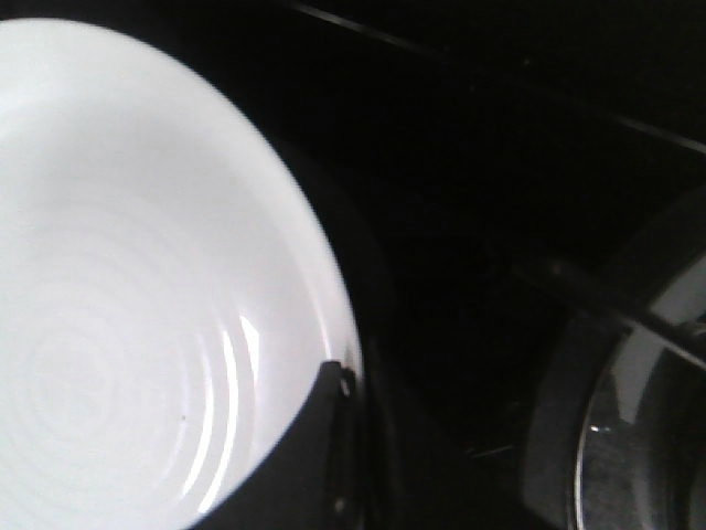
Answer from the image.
1. Guess how far the point at [665, 426] is from the lens. Measure in cm. No need to be exact. Say it as you would aloud.
Thirteen centimetres
2. Okay, how far behind the point at [329, 438] does the point at [52, 254] sit in cm? No need to be exact. Say it as you would aloud.
Seven centimetres
3. Which lies at the greater depth: the point at [351, 374] or the point at [92, 277]?
The point at [92, 277]
4. Is the camera closer to the point at [340, 425] than to the point at [644, 109]?
Yes
